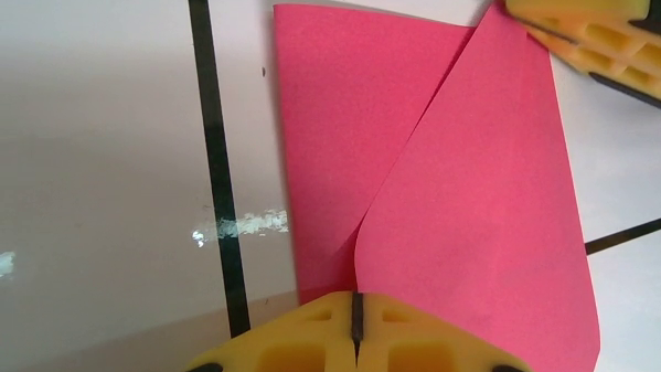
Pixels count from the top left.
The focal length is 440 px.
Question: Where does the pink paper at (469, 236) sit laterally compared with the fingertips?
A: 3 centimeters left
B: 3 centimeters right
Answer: B

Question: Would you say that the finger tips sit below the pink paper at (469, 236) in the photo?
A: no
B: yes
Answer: B

